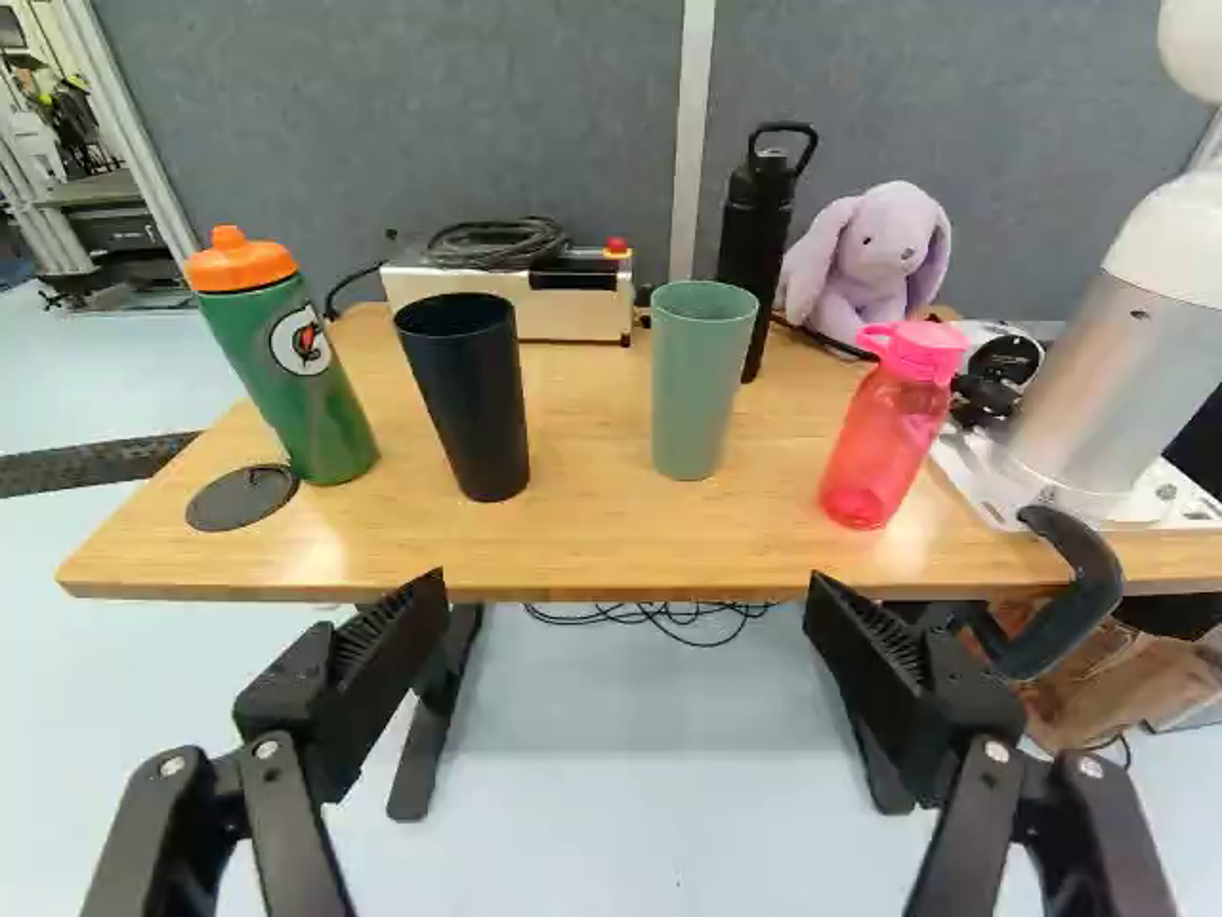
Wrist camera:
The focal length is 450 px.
The longest visible dimension of the pink bottle seen at (888, 430) is 17.6 cm.
Comparing the black cup seen at (470, 402) with the plush rabbit, the object at greater depth is the plush rabbit.
Of the pair the wooden table and the black bottle seen at (758, 230), the one farther out is the black bottle.
